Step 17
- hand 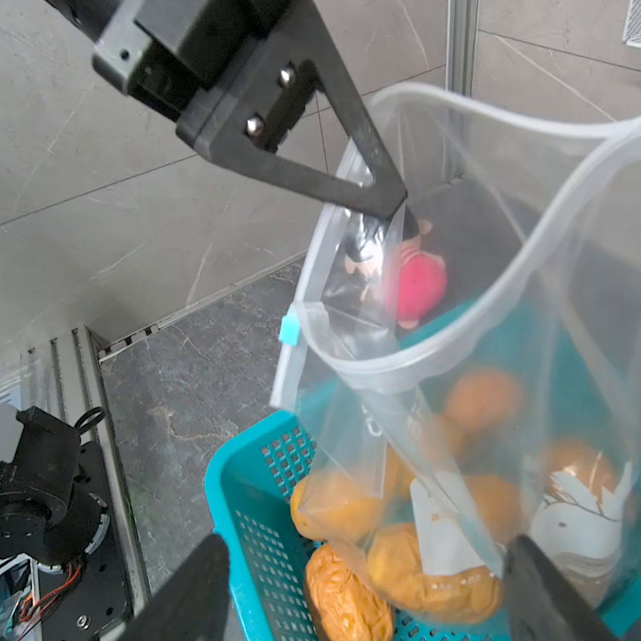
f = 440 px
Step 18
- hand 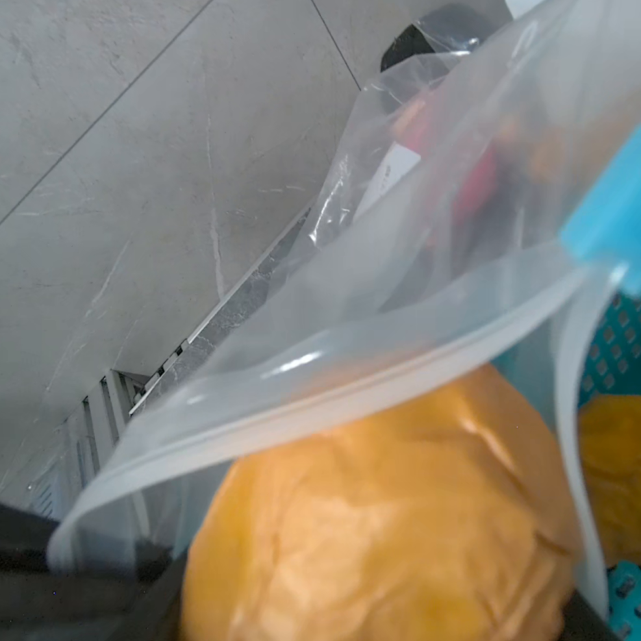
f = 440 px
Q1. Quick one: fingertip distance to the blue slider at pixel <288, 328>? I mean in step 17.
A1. About 11.5 cm straight-line.

